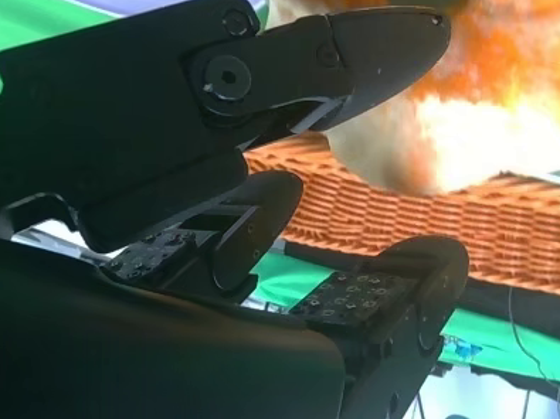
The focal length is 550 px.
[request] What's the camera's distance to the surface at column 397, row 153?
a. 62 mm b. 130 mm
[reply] b. 130 mm
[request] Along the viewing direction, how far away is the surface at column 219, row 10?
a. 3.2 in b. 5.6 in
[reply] a. 3.2 in
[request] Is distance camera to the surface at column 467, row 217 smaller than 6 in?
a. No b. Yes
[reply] a. No
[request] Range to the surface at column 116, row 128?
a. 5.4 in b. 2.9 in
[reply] b. 2.9 in
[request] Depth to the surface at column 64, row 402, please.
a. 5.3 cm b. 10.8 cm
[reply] a. 5.3 cm
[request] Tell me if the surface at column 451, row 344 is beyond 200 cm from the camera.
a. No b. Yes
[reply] a. No
